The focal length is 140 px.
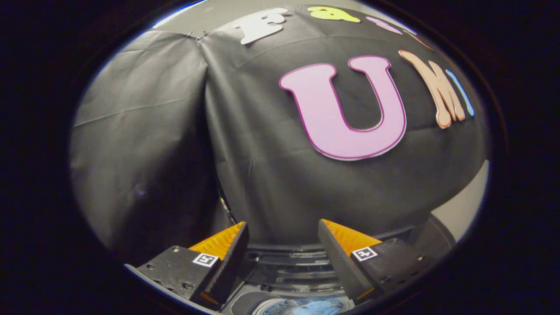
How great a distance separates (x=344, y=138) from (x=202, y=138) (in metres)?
0.378

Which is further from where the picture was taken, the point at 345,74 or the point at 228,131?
the point at 228,131

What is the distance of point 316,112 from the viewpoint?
0.284m

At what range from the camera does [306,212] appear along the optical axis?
0.339 metres

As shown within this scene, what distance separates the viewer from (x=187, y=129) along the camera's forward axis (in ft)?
1.065

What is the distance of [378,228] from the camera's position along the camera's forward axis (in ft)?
0.919

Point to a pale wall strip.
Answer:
[463,205]

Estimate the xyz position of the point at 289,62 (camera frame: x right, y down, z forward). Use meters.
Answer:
(0.015, -0.286, 0.271)

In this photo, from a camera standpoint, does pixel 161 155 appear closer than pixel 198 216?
Yes

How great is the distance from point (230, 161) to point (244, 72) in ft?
0.952

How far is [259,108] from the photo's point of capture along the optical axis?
321 millimetres

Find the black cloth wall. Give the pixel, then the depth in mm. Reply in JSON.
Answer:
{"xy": [262, 153], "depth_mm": 344}

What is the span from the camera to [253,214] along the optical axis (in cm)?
37.9

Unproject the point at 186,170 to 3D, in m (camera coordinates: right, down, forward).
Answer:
(-0.265, 0.024, 0.327)

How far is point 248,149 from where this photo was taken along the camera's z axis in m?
0.349

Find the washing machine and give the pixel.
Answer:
(288,267)

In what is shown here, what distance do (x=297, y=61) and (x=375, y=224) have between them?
0.513 m

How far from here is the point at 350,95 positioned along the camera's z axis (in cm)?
25.2

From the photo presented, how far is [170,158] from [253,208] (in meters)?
0.274
